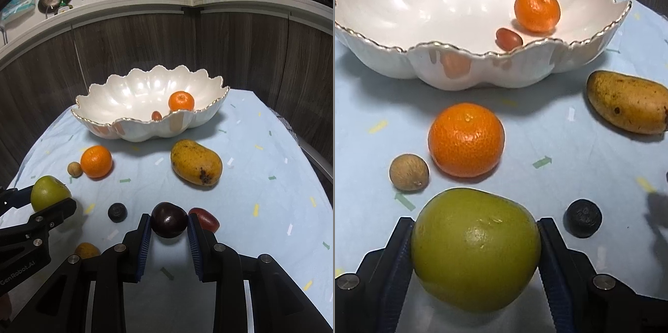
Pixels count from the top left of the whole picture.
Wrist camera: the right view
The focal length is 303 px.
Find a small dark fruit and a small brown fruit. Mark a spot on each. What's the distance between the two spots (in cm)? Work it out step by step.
Small dark fruit: at (583, 217), depth: about 15.3 cm
Small brown fruit: at (407, 173), depth: about 16.6 cm
Offset in the image plane: about 9.8 cm
Depth offset = 16.6 - 15.3 = 1.3 cm
Straight-line distance = sqrt(offset in the image plane^2 + depth offset^2) = sqrt(9.8^2 + 1.3^2) = 9.9 cm
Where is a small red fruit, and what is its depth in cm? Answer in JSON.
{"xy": [509, 38], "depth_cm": 25.6}
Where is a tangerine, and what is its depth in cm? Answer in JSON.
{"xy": [537, 10], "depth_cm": 26.2}
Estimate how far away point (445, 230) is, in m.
0.091
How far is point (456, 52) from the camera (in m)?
0.159
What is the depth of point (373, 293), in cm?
7.2
